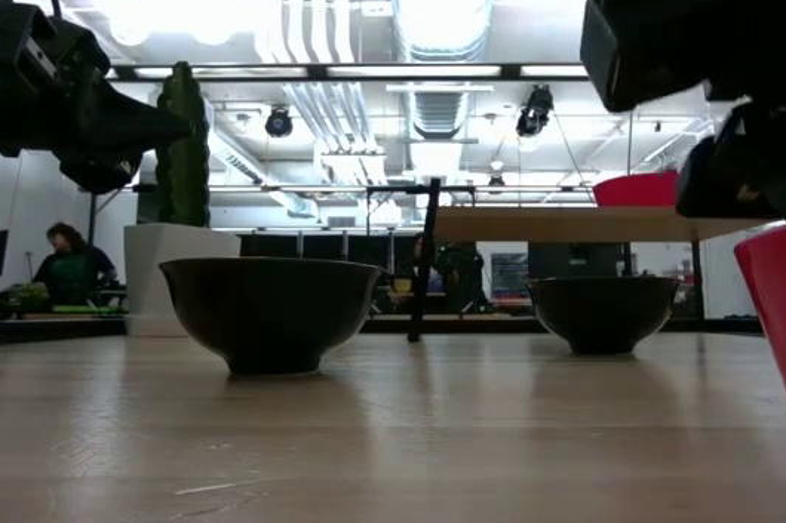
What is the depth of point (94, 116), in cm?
38.2
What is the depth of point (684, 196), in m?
0.240
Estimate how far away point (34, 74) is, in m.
0.339
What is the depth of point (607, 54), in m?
0.185
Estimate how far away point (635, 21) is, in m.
0.168
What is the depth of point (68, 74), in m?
0.370
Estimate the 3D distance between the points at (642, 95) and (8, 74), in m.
0.371
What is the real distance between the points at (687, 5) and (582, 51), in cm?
4.7
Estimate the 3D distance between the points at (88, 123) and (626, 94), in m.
0.385
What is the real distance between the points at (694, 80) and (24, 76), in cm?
41.9
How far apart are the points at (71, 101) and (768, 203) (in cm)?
46.4
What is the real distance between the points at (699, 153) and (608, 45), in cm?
8.1
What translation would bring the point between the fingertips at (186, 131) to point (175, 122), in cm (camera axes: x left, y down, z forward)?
0.6, -0.6, -0.6
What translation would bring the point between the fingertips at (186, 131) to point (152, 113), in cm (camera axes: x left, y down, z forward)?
2.2, -1.1, -1.2
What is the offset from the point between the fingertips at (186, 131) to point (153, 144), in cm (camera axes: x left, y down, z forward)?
2.5, 1.3, -0.5
